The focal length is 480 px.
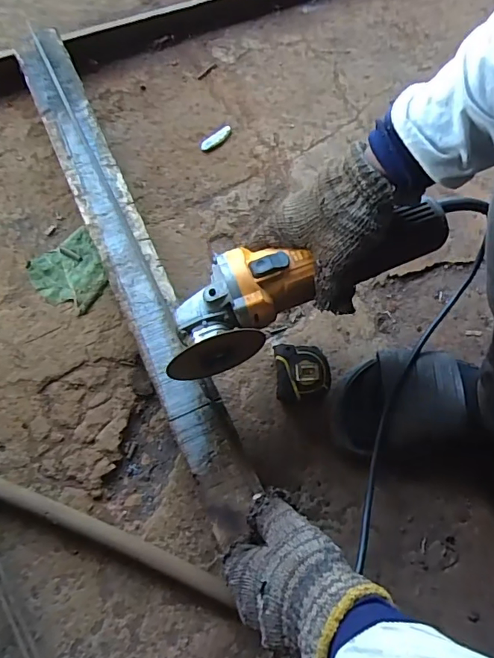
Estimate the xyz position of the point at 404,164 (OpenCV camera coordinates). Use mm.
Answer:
(119, -124, 359)

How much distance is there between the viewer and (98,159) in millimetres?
535

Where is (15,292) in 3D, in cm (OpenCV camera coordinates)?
(-26.2, -4.2, 53.7)

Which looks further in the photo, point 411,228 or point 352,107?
point 352,107

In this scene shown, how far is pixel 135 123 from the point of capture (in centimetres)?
61.9

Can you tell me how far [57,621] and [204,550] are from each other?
147 mm

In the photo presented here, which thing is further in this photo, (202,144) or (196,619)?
(202,144)

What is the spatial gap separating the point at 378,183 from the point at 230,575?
33.5cm

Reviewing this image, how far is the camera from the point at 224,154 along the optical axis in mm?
614

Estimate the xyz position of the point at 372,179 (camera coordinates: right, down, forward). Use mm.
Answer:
(97, -116, 367)

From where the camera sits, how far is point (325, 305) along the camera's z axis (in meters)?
0.42

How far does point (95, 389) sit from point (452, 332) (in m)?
0.41

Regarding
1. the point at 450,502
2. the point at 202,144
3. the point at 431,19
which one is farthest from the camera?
the point at 431,19

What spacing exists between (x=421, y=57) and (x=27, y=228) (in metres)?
0.60

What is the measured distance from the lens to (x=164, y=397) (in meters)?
0.46

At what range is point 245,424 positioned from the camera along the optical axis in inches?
19.95

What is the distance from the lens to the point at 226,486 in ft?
1.45

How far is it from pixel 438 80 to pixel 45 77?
17.85 inches

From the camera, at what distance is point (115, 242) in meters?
0.51

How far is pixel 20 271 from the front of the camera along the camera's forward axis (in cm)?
54.6

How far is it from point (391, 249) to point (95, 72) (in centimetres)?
47.7

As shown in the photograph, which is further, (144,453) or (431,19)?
(431,19)

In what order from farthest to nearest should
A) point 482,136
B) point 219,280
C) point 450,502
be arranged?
point 450,502 > point 219,280 > point 482,136
